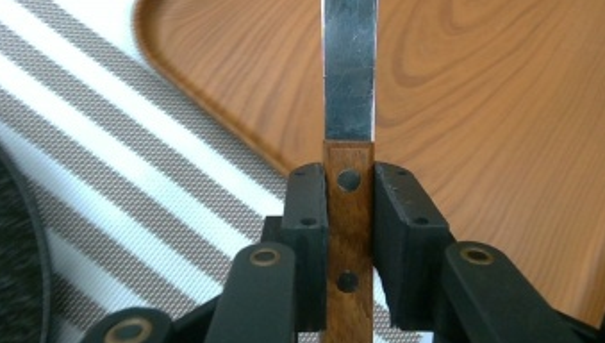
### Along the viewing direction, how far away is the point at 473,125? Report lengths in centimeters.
It's about 20.0 cm away.

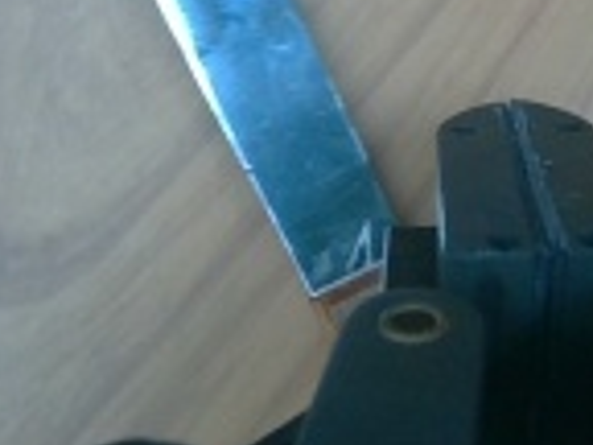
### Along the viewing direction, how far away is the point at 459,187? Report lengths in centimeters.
It's about 8.2 cm away.

